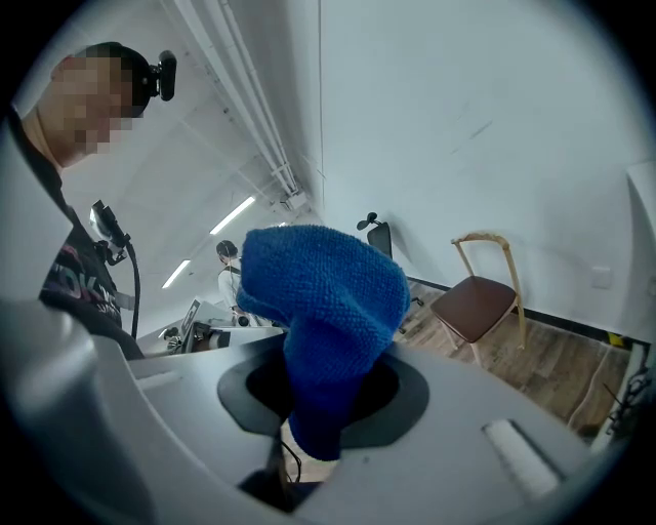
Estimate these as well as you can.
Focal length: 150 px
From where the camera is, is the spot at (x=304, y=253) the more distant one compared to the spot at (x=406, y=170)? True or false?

False.

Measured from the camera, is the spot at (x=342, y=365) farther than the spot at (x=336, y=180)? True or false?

False.

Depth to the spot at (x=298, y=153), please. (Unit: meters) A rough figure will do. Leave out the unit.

2.69

